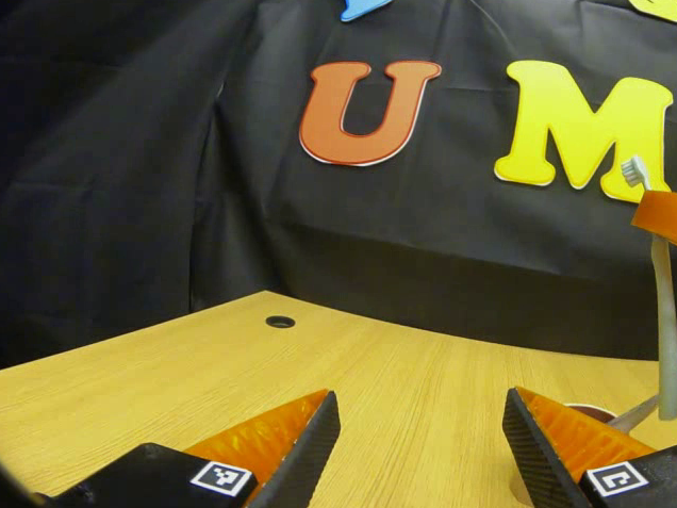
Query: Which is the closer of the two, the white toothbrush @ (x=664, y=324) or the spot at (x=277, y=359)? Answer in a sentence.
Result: The white toothbrush @ (x=664, y=324) sits closer.
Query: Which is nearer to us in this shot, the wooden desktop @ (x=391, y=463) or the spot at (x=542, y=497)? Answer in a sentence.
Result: The spot at (x=542, y=497) is nearer.
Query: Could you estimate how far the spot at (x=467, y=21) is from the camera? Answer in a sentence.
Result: Its depth is about 21.9 inches.
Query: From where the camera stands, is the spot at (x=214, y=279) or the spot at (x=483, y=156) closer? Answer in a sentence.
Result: The spot at (x=483, y=156) is closest.
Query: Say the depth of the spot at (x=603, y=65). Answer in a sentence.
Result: It's 16.9 inches away.
